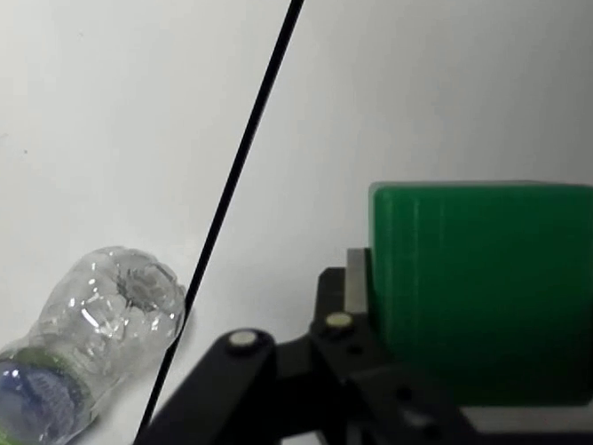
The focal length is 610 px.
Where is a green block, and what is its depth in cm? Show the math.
Location: (482, 246)
Edge pixels: (484, 183), (484, 404)
Size in the image = 404 − 183 = 221 px
Actual size ≈ 5.1 cm
Distance from the camera = focal length × actual size / size in the image = 610 × 5.1 / 221 = 14.1 cm
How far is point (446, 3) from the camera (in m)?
0.315
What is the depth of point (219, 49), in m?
0.353
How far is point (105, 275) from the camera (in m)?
0.344
